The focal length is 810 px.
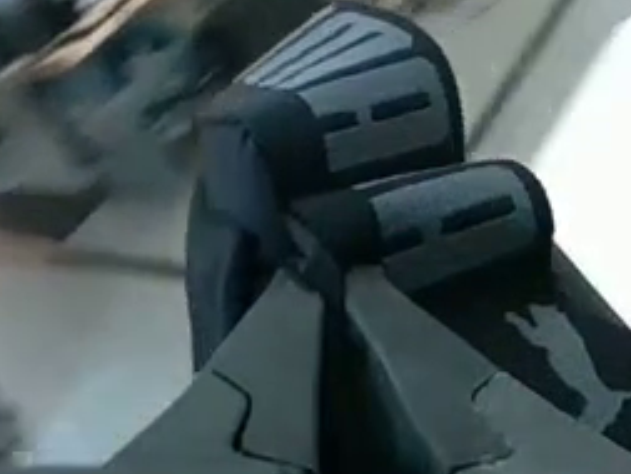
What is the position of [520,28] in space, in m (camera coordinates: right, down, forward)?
(0.809, -0.833, 3.220)

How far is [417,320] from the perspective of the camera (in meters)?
0.089

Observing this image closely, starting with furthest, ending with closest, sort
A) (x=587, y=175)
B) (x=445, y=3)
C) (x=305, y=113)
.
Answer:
1. (x=445, y=3)
2. (x=587, y=175)
3. (x=305, y=113)

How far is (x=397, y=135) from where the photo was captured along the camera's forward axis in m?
0.135

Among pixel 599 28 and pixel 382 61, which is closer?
pixel 382 61

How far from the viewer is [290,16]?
3.782 m

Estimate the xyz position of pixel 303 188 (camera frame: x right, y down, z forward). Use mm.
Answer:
(-2, -8, 126)

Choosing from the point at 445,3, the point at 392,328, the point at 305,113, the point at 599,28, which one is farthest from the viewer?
the point at 445,3

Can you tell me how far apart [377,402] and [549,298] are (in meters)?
0.061

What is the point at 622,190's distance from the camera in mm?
606

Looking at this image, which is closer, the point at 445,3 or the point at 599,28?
the point at 599,28

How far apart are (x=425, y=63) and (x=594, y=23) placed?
3.146 m

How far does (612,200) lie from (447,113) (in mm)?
496

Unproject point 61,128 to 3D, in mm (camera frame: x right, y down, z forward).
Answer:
(-1252, -534, 3862)

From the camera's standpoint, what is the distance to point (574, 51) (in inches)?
116.16

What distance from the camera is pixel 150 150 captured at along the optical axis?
3955 millimetres

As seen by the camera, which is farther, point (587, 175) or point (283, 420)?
point (587, 175)

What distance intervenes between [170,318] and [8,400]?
0.796 meters

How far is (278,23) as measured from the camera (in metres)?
3.752

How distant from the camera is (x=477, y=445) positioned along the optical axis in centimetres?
6.4

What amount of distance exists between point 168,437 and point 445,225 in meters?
0.072

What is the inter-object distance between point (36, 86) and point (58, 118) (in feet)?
0.620

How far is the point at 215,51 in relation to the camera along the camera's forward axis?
3.719m
